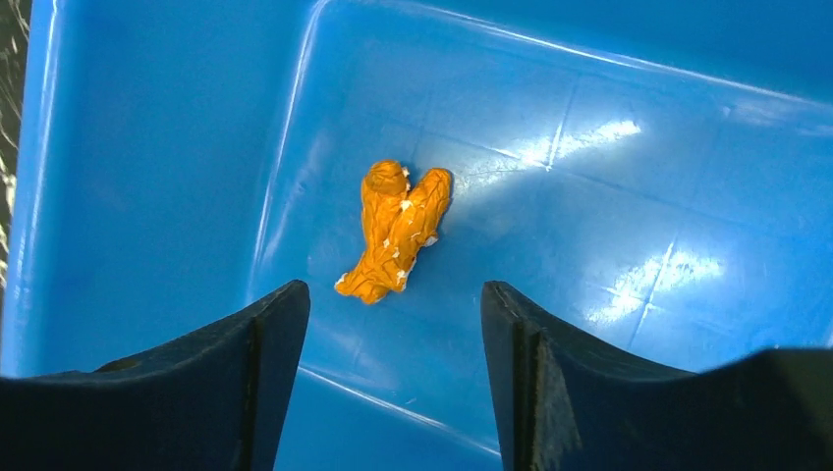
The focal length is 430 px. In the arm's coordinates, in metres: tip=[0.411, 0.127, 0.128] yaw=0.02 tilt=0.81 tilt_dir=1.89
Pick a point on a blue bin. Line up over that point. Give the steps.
Blue bin: at (623, 120)
Spot straight below the gripper: (453, 248)
Error right in the image ≈ 0.089 m
Error up in the image ≈ 0.071 m
Image right, in the arm's axes = (cos(yaw), sin(yaw)) = (cos(0.02), sin(0.02)) = (1.000, 0.020)
Image up, in the arm's axes = (-sin(yaw), cos(yaw)) = (-0.020, 1.000)
Move = error right × image right + error up × image up = 0.089 × (1.000, 0.020) + 0.071 × (-0.020, 1.000) = (0.088, 0.073) m
Target = tip + move = (0.411, 0.127) + (0.088, 0.073) = (0.499, 0.200) m
Length of the move = √(0.088² + 0.073²) = 0.114 m
Lined up before the move (within 0.02 m)? 0.114 ≥ 0.02, so no
